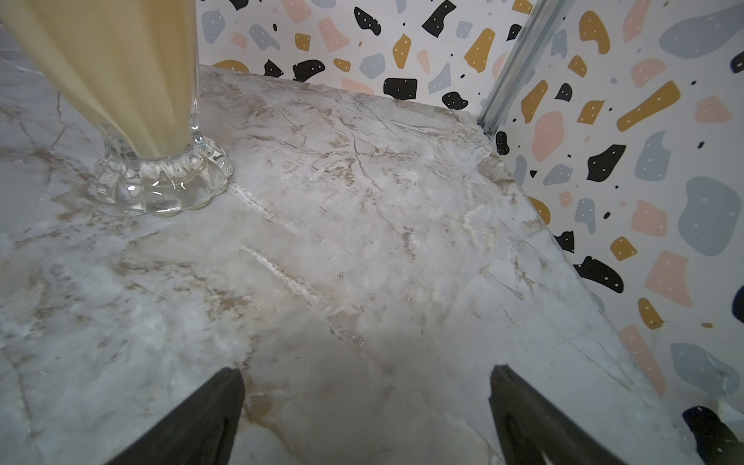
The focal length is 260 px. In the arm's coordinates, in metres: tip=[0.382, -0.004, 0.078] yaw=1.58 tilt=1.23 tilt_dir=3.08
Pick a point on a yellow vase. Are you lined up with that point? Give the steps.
Yellow vase: pixel (121, 60)
Spot straight below the gripper: (345, 418)
Offset right in the image ≈ -0.133 m
Offset up in the image ≈ 0.116 m
Image right, in the arm's axes = (cos(yaw), sin(yaw)) = (cos(1.58), sin(1.58)) = (-0.009, 1.000)
Image up, in the arm's axes = (-sin(yaw), cos(yaw)) = (-1.000, -0.009)
Move = offset right × image right + offset up × image up = -0.133 × (-0.009, 1.000) + 0.116 × (-1.000, -0.009) = (-0.115, -0.134) m
New position = tip + move = (0.382, -0.004) + (-0.115, -0.134) = (0.267, -0.138) m
Length of the move = √((-0.115)² + (-0.134)²) = 0.177 m
Lined up (within 0.02 m)? 0.177 ≥ 0.02, so no
